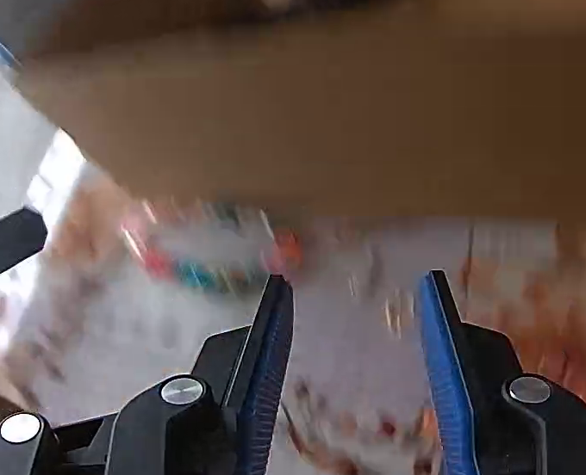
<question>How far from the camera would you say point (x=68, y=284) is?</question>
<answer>~29.1 cm.</answer>
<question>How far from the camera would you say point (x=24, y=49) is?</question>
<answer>~22.2 cm.</answer>
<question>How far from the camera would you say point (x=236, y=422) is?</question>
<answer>~8.0 cm.</answer>
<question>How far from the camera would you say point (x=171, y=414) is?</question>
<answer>~7.7 cm.</answer>
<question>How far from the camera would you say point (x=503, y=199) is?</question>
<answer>~16.4 cm.</answer>
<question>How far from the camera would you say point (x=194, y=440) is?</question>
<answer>~7.7 cm.</answer>
